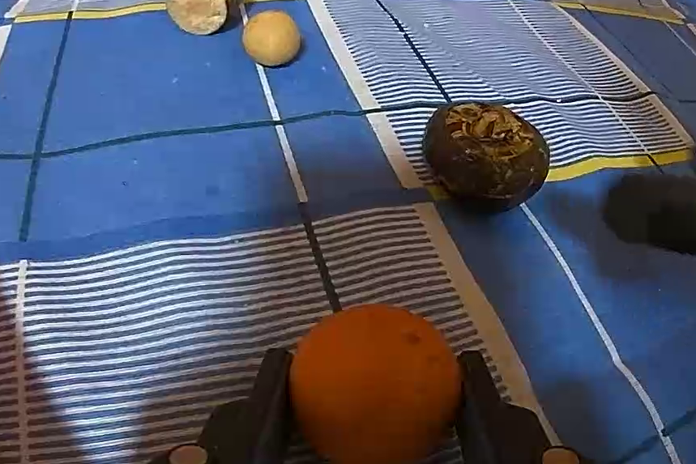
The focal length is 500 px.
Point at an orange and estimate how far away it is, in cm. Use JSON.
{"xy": [373, 376], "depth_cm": 9.5}
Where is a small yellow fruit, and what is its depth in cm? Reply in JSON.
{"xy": [274, 43], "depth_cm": 19.7}
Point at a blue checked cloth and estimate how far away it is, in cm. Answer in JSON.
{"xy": [147, 207], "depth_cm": 14.9}
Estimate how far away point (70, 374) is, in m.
0.110
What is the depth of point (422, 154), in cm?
18.7
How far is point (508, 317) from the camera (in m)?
0.145
